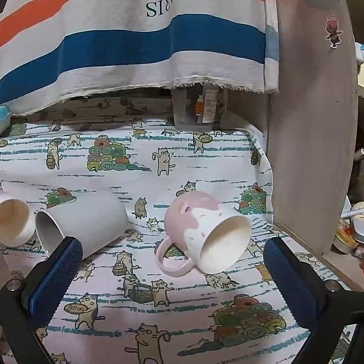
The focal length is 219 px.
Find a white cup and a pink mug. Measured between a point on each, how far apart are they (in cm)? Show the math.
White cup: at (9, 215), depth ≈ 29.1 cm
Pink mug: at (205, 230), depth ≈ 22.7 cm
Difference in the image plane ≈ 31.3 cm
Depth difference = 29.1 - 22.7 = 6.4 cm
Distance = √(difference in the image plane² + depth difference²) = √(31.3² + 6.4²) = 31.9 cm
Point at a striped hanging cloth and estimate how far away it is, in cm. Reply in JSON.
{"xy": [66, 24], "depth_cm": 27.1}
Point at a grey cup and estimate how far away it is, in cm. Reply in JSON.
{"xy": [84, 223], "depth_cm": 23.8}
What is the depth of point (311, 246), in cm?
28.3
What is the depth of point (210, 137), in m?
0.397
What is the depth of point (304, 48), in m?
0.266
